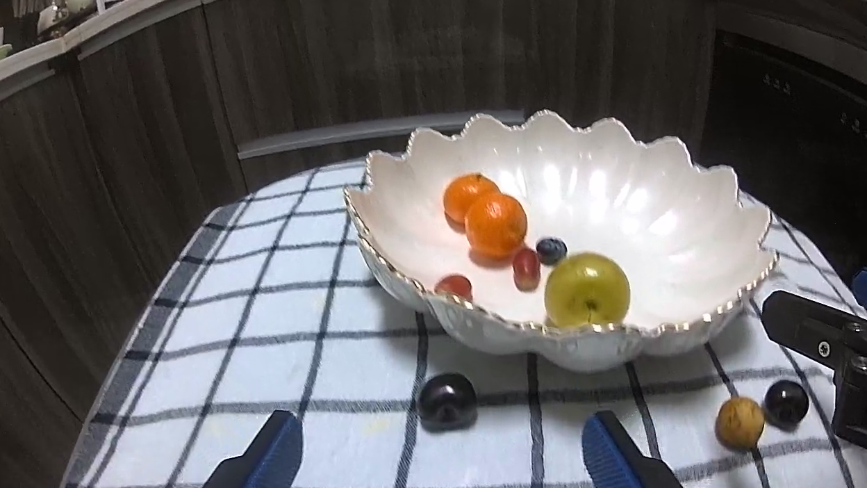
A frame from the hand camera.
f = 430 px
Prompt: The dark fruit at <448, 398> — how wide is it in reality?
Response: Approx. 2.8 cm

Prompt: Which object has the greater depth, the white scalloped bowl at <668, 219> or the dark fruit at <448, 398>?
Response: The white scalloped bowl

